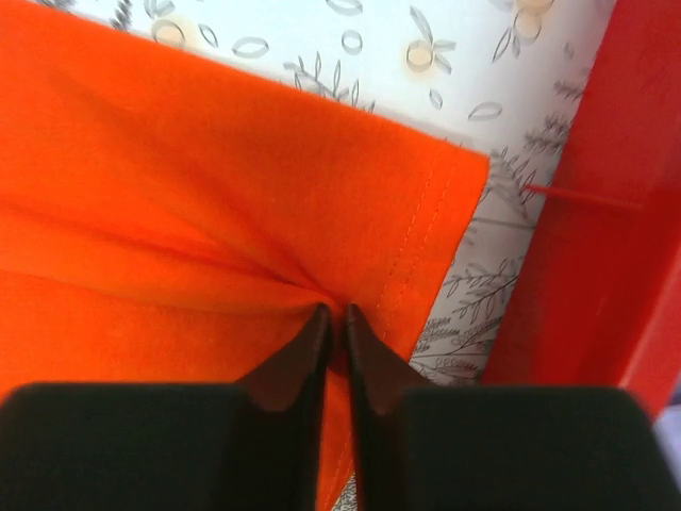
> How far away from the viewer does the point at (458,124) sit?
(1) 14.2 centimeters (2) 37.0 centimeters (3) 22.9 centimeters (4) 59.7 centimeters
1
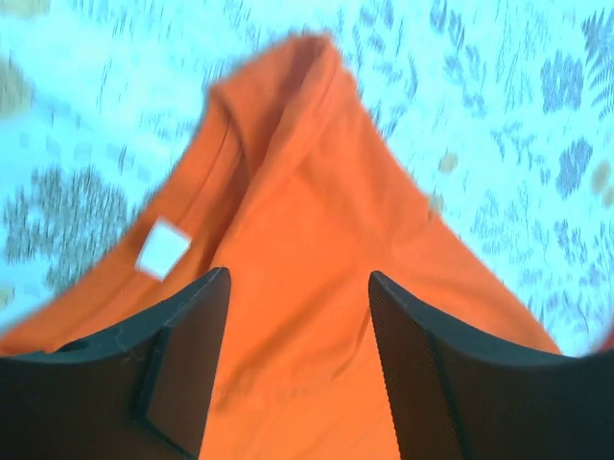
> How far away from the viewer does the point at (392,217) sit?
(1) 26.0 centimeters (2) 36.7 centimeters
1
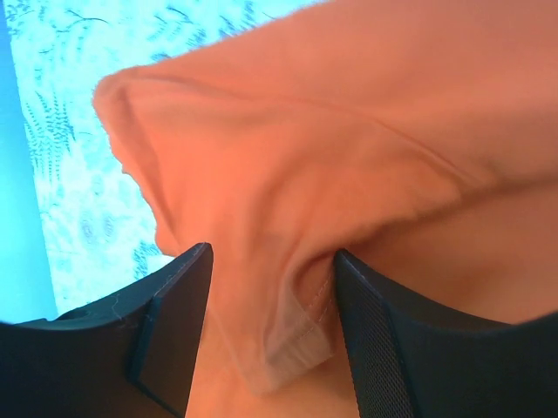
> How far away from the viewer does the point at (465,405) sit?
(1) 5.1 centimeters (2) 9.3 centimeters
1
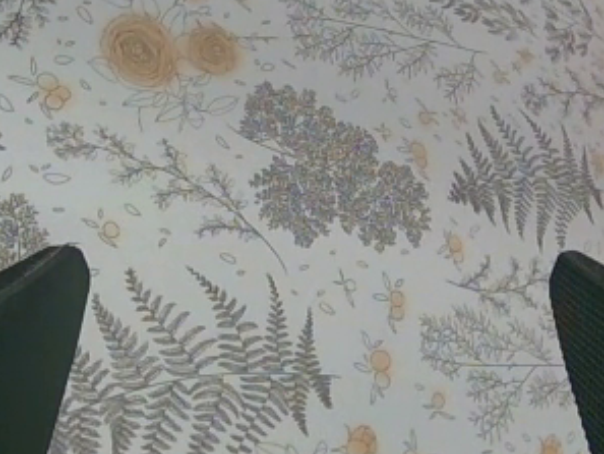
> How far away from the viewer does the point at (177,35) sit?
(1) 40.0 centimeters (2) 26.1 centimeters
1
